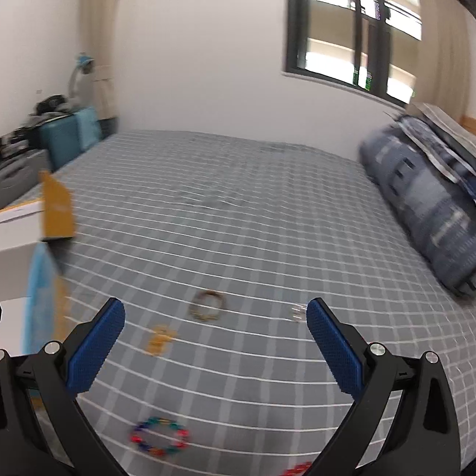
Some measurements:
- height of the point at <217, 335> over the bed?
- roughly 0.0 centimetres
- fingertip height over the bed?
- roughly 20.2 centimetres
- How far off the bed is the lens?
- roughly 30.8 centimetres
